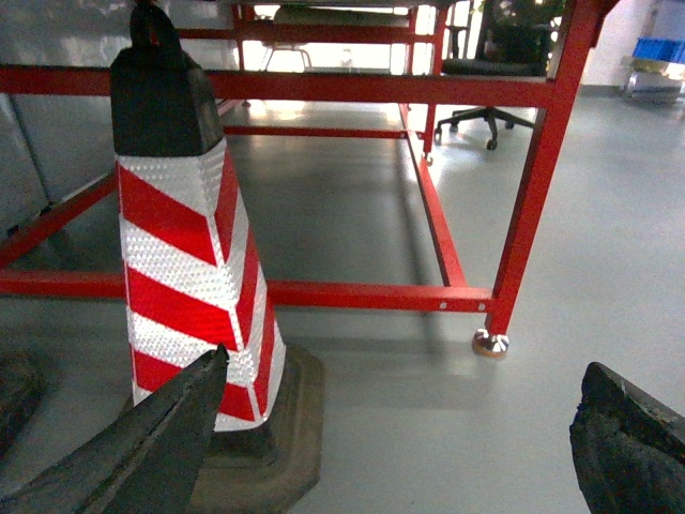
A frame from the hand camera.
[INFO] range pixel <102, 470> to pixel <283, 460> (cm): 67.5
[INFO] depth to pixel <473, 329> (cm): 100.5
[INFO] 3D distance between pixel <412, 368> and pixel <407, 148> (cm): 162.0
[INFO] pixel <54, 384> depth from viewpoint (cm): 82.7
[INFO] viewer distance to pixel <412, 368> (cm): 89.4
